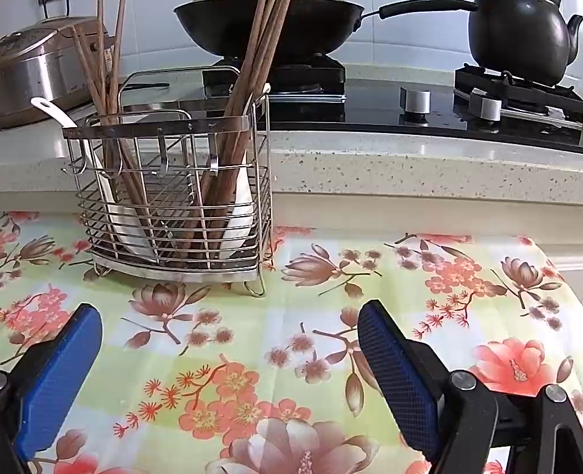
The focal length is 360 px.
The camera is separated from pixel (84, 421) by 17 cm.
The camera is separated from pixel (403, 226) by 37 cm.
Out of pixel (279, 235) and pixel (504, 116), the one further from the camera is pixel (504, 116).
The distance from the camera to pixel (319, 305) is 28 cm.
The scene depth at pixel (266, 5) is 24 cm.
Pixel (397, 126) lies at roughly 36 cm from the camera.
